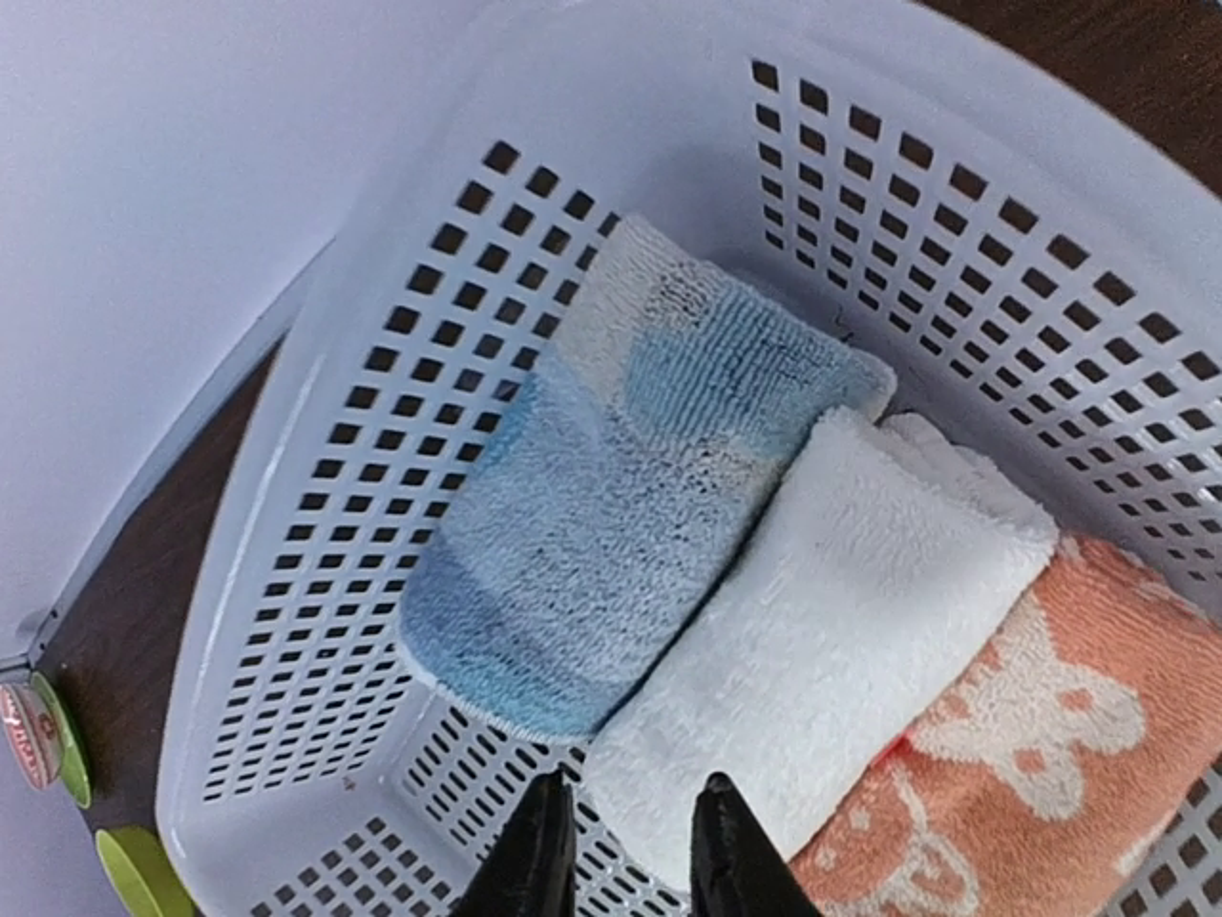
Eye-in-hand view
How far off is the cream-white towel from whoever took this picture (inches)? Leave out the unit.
4.5
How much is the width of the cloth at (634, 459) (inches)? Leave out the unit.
2.6
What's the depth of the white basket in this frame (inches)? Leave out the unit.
4.0
